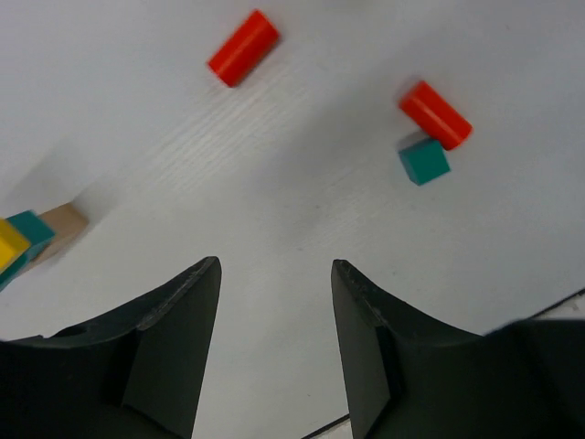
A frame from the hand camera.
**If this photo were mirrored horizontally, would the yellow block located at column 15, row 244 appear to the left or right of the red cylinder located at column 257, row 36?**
right

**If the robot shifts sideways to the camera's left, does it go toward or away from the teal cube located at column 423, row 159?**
away from

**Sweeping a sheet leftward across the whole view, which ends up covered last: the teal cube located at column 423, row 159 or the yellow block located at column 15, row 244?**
the yellow block

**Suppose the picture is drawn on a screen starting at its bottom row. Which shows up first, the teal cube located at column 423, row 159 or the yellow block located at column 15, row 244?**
the yellow block

